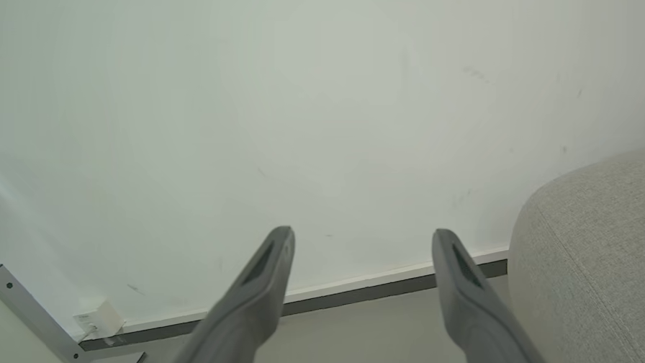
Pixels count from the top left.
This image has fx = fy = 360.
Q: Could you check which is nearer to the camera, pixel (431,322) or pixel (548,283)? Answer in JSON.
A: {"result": "pixel (548,283)"}
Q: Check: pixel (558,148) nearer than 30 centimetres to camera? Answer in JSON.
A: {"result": false}
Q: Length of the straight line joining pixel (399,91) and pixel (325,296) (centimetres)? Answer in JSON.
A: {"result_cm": 49.8}
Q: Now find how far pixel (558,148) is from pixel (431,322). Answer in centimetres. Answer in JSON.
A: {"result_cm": 41.1}
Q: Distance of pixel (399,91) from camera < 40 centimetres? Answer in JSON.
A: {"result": false}
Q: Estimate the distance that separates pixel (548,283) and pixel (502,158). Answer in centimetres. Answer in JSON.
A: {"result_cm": 35.4}
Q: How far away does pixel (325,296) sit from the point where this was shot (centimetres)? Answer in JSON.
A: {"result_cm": 82.5}
